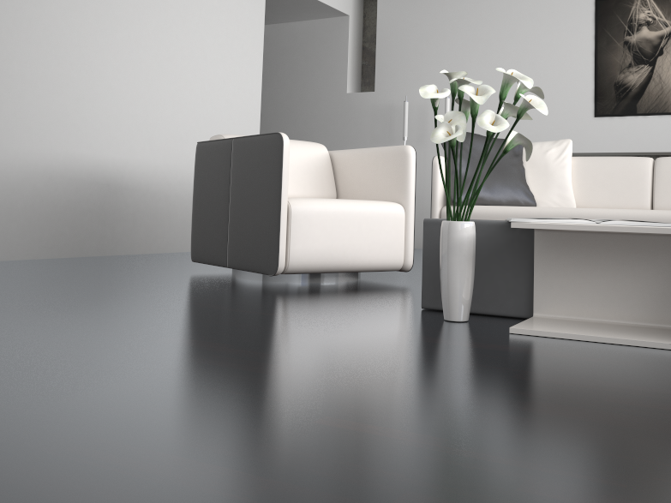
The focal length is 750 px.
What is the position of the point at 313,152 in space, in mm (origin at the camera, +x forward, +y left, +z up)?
(4022, 120, 532)

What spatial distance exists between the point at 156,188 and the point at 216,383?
12.7ft

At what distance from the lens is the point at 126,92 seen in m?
4.86

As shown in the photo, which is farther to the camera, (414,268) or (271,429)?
(414,268)

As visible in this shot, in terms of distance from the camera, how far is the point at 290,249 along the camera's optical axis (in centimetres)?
324

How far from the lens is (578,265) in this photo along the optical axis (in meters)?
2.36

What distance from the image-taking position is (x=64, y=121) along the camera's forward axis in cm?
447

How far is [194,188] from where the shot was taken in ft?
12.7

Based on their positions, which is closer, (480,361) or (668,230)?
(480,361)

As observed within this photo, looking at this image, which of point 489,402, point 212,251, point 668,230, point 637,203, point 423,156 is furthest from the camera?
point 423,156

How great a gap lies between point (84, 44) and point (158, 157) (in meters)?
0.93

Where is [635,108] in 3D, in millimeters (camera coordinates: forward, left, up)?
(5940, -2431, 1149)

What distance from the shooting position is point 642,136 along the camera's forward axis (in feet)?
19.5

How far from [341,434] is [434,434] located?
142 mm

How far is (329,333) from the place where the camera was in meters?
2.10

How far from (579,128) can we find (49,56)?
4.15m

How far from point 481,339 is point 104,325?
40.5 inches

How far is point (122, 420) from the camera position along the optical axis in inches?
48.4

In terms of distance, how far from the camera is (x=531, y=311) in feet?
8.11

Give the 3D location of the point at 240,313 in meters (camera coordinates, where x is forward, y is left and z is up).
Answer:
(2.45, 0.30, -0.19)

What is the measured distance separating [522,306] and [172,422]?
1.53 meters

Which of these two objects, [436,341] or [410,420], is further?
[436,341]

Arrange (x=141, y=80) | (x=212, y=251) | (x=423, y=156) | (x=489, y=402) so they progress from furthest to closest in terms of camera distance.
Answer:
(x=423, y=156)
(x=141, y=80)
(x=212, y=251)
(x=489, y=402)
